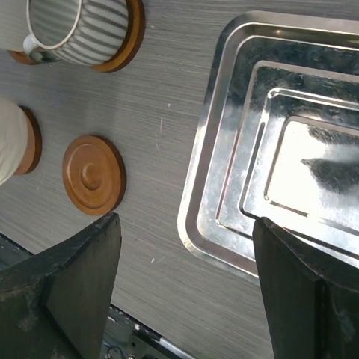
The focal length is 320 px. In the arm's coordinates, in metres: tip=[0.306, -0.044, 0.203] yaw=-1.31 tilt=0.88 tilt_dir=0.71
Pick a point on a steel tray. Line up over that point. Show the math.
Steel tray: pixel (231, 150)
Going straight down, the gripper lands at: (279, 182)
Offset right in the image ≈ -0.050 m
Offset up in the image ≈ 0.032 m
Image right, in the arm's axes = (cos(yaw), sin(yaw)) = (cos(-1.31), sin(-1.31)) = (0.258, -0.966)
Image up, in the arm's axes = (-sin(yaw), cos(yaw)) = (0.966, 0.258)
Move = offset right * image right + offset up * image up = -0.050 * (0.258, -0.966) + 0.032 * (0.966, 0.258) = (0.018, 0.057) m
Goal = tip + move = (0.306, -0.044) + (0.018, 0.057) = (0.324, 0.013) m
Length of the move = sqrt(0.018^2 + 0.057^2) = 0.060 m
Lined up before the move (within 0.02 m)? 0.060 >= 0.02, so no
